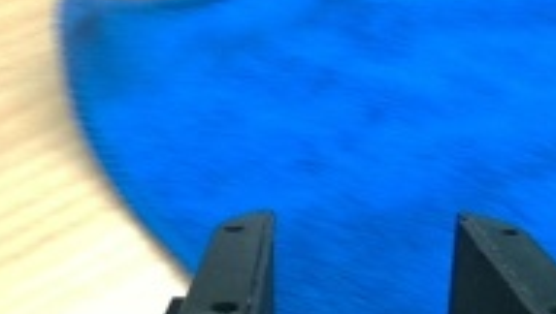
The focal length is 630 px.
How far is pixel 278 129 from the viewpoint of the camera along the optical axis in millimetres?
178

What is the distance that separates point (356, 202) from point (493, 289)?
0.078 metres

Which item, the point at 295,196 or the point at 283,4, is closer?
the point at 295,196

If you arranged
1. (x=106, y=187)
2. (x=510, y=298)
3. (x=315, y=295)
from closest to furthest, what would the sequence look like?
(x=510, y=298) < (x=315, y=295) < (x=106, y=187)

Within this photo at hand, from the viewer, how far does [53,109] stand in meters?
0.182

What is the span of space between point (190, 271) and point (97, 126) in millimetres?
55

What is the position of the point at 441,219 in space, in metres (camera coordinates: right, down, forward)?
(0.041, 0.016, 0.158)

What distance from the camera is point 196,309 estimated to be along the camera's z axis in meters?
0.074

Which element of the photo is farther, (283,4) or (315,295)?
(283,4)

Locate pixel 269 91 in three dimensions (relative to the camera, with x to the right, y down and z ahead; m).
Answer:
(-0.002, -0.019, 0.188)

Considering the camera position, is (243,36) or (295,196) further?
(243,36)

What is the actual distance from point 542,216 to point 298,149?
0.066 metres

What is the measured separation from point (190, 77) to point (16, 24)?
0.061m

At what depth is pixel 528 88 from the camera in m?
0.194

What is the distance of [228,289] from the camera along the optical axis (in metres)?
0.079

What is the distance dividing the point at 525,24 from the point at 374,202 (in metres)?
0.098

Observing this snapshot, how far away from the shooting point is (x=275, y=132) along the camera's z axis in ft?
0.581

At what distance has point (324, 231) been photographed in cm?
15.4

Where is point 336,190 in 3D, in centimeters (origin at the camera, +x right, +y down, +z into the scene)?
(1.5, 0.9, 16.3)

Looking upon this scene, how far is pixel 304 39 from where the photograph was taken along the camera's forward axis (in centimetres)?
20.4

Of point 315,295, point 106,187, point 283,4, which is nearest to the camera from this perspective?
point 315,295

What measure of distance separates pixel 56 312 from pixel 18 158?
49mm

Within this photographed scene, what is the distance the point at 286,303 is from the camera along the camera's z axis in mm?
141
